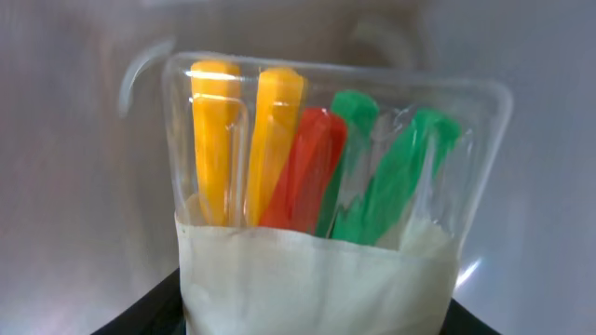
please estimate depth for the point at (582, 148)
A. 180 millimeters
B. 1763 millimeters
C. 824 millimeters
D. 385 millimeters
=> A
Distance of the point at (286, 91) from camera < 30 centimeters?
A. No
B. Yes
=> B
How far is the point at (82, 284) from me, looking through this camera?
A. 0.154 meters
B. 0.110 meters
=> A
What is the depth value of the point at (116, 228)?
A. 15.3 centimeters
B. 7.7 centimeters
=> A
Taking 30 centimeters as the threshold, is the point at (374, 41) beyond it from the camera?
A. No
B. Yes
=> A
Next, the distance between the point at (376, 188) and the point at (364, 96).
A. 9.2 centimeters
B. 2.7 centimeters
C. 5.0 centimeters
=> C
